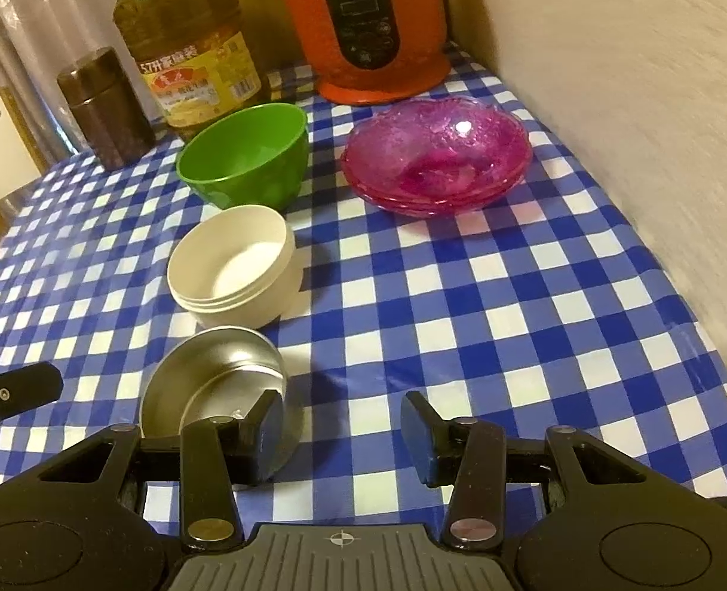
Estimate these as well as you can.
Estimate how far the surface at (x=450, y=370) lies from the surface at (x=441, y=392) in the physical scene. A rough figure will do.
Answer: Roughly 2 cm.
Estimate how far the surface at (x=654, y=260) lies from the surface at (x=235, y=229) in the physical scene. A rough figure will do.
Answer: Roughly 39 cm.
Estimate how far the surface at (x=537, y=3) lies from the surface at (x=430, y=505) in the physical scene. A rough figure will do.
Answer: Roughly 49 cm.
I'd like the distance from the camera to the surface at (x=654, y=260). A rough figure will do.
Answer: Roughly 33 cm.
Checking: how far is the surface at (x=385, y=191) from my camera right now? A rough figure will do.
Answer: Roughly 41 cm.
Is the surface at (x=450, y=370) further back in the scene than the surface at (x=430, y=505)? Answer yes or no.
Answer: Yes.
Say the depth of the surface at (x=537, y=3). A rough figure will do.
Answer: Roughly 39 cm.
